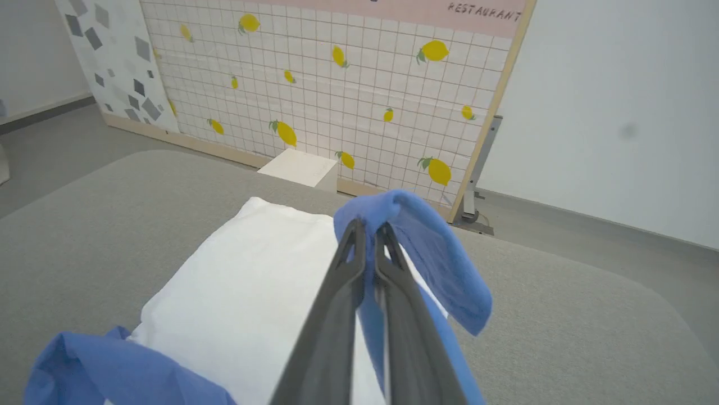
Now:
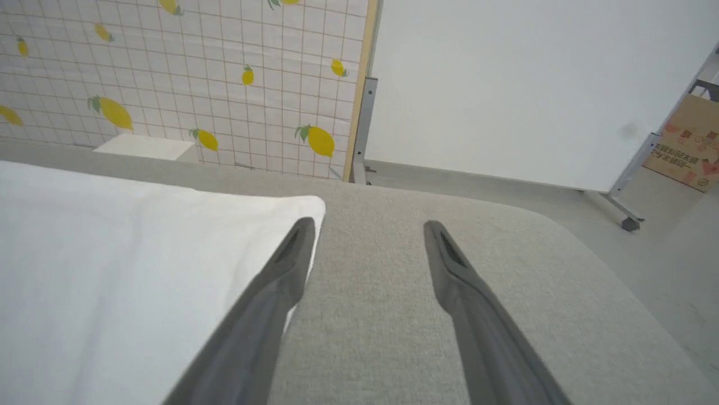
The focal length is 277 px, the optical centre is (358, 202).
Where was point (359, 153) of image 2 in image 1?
[472, 181]
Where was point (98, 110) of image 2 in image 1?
[275, 130]
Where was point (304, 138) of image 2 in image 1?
[425, 167]
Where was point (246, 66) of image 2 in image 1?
[388, 108]
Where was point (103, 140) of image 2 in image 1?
[274, 152]
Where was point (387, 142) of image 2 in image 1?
[501, 171]
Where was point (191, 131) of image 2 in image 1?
[336, 153]
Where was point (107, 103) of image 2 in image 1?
[282, 126]
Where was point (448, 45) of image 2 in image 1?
[585, 91]
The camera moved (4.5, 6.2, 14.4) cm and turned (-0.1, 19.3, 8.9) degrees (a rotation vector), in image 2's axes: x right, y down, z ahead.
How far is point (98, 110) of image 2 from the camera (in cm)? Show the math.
Match in image 1: (275, 130)
Lens distortion: too large to triangulate
Depth by eye: about 76.7 cm
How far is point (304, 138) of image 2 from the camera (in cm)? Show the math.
Match in image 1: (425, 167)
Lens distortion: small
With the camera's turn undone = (425, 167) rotated by (0.1, -19.3, -8.9) degrees = (325, 165)
Disparity in y = 165 - 138 = 27 px
Pixels from centre = 165 - 202 = -37 px
Depth = (focal length * move down - pixels from centre * move ahead) / disparity = (277 * 6.2 - (-37) * 14.4) / 27 = (1717.4 - (-532.8)) / 27 = 2250.2 / 27 = 83.3 cm
